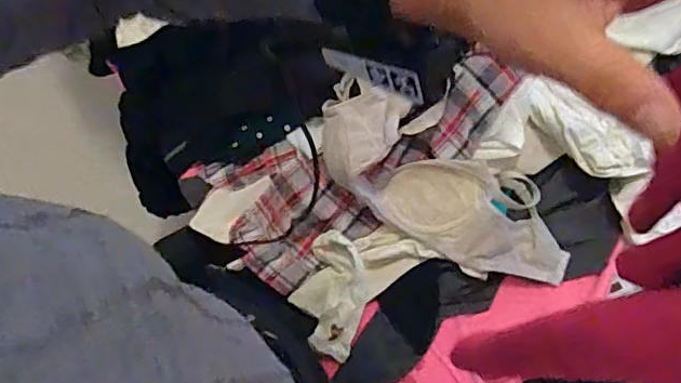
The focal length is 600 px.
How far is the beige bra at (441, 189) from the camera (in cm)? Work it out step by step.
Opposite edges: (323, 123), (564, 275)
Actual size ≈ 39.4 cm
Apparent size = sqrt((564 - 323)^2 + (275 - 123)^2) = 285 px
Distance = focal length * actual size / apparent size = 600 * 39.4 / 285 = 82.9 cm
